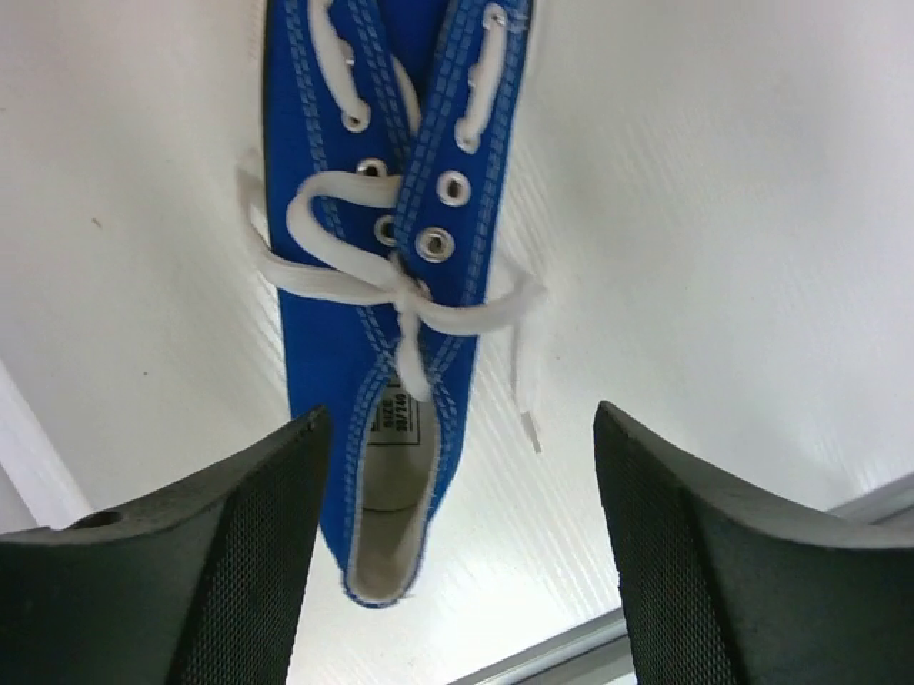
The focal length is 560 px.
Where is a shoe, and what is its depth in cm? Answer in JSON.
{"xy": [386, 189], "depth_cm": 16.2}
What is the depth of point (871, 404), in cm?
25.3
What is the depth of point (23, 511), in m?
0.243
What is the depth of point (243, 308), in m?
0.222
